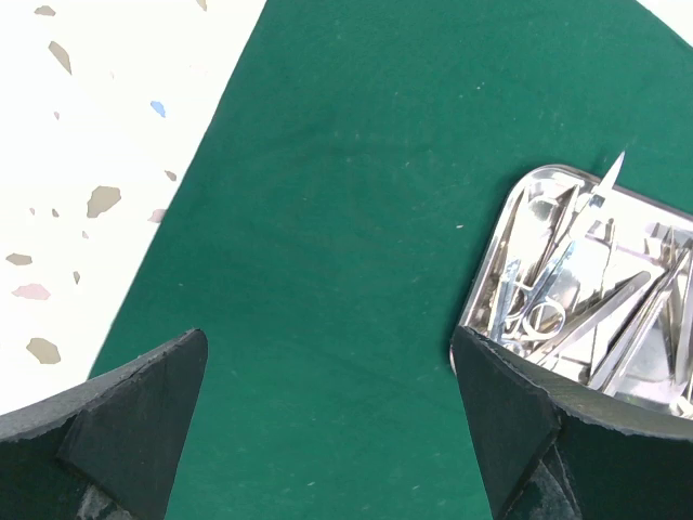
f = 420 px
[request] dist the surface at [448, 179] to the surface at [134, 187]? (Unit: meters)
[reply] Estimated: 0.192 meters.
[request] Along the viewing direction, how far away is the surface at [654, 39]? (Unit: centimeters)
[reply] Depth: 27.5 centimeters.
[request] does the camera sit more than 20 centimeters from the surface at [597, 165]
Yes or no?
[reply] Yes
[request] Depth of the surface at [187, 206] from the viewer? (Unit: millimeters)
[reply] Somewhere near 251 millimeters.
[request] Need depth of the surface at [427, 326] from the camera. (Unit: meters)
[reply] About 0.293 meters from the camera.
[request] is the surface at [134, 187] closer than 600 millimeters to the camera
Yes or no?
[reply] Yes
